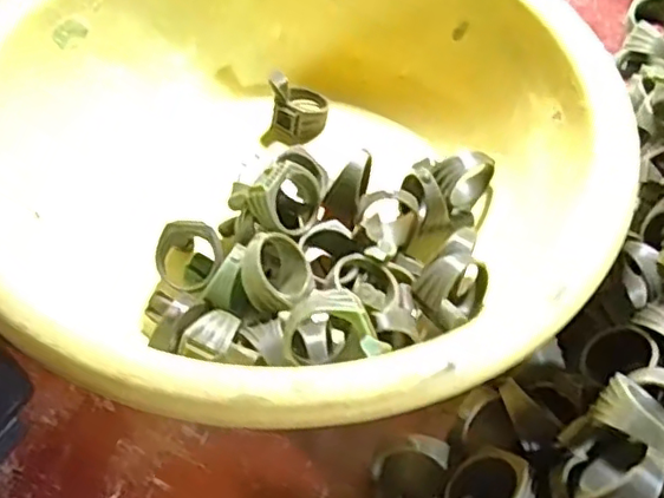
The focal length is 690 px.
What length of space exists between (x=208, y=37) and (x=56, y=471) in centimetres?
19.9

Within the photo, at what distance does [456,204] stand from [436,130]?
0.171ft

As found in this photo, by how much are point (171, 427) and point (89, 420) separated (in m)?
0.029

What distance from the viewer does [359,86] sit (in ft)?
1.128

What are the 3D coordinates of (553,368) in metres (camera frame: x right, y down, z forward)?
(0.071, 0.038, 0.222)

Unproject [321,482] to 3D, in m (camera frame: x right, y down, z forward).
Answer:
(-0.003, 0.078, 0.232)

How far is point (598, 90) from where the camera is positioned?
0.242 m

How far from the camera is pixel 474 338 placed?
179 millimetres

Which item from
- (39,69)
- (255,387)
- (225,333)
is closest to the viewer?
(255,387)

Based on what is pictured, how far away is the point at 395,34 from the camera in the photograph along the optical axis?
0.321 metres

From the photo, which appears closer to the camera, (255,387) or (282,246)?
(255,387)

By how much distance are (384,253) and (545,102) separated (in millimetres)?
88

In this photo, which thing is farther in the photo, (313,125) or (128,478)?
(313,125)

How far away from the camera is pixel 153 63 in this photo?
313mm

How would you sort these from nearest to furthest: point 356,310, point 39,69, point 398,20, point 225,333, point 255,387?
point 255,387
point 356,310
point 225,333
point 39,69
point 398,20

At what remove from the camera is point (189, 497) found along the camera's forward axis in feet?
0.748

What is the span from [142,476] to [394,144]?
188 millimetres

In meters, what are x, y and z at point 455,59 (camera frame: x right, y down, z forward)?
(0.055, -0.085, 0.310)

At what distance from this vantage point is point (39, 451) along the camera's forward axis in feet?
0.770

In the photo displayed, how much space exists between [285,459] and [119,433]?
0.058m

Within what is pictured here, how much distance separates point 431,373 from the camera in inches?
6.78

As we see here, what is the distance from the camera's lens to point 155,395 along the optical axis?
6.70 inches
